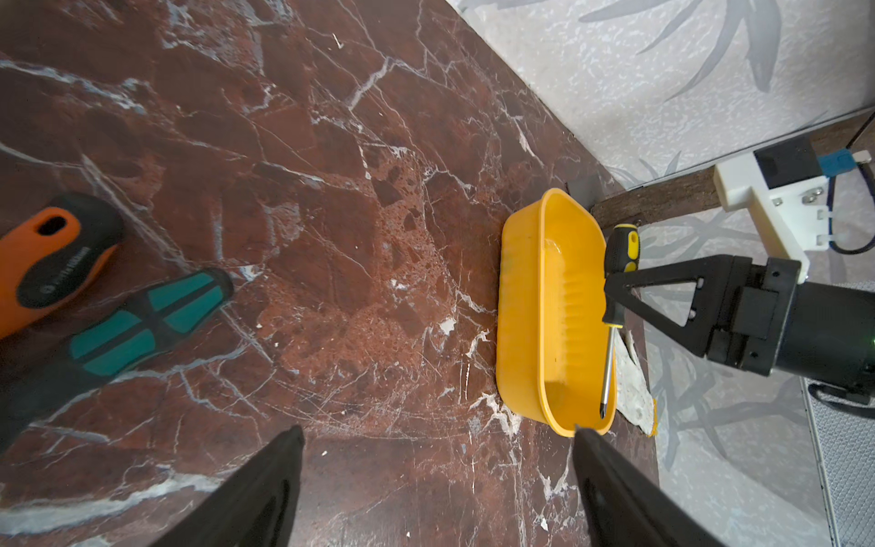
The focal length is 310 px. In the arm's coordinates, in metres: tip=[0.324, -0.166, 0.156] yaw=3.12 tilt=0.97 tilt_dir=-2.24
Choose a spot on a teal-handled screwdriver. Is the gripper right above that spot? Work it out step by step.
Teal-handled screwdriver: pixel (165, 310)
Going straight down, the gripper lands at: (291, 399)
Offset right in the picture ≈ -0.070 m
Offset up in the picture ≈ 0.045 m
Picture right, in the arm's axes = (cos(yaw), sin(yaw)) = (cos(3.12), sin(3.12)) = (-1.000, 0.022)
Picture up, in the arm's axes = (-sin(yaw), cos(yaw)) = (-0.022, -1.000)
Move = offset right × picture right + offset up × picture up = -0.070 × (-1.000, 0.022) + 0.045 × (-0.022, -1.000) = (0.069, -0.047) m
Goal = tip + move = (0.324, -0.166) + (0.069, -0.047) = (0.393, -0.213) m
Length of the move = √(0.069² + (-0.047)²) = 0.083 m
Lined up (within 0.02 m)? 0.083 ≥ 0.02, so no
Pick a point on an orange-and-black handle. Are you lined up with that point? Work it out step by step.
Orange-and-black handle: pixel (89, 226)
Going straight down, the gripper lands at: (291, 399)
Offset right in the picture ≈ -0.101 m
Offset up in the picture ≈ 0.077 m
Picture right, in the arm's axes = (cos(yaw), sin(yaw)) = (cos(3.12), sin(3.12)) = (-1.000, 0.022)
Picture up, in the arm's axes = (-sin(yaw), cos(yaw)) = (-0.022, -1.000)
Move = offset right × picture right + offset up × picture up = -0.101 × (-1.000, 0.022) + 0.077 × (-0.022, -1.000) = (0.099, -0.079) m
Goal = tip + move = (0.324, -0.166) + (0.099, -0.079) = (0.423, -0.245) m
Length of the move = √(0.099² + (-0.079)²) = 0.127 m
Lined up (within 0.02 m)? 0.127 ≥ 0.02, so no
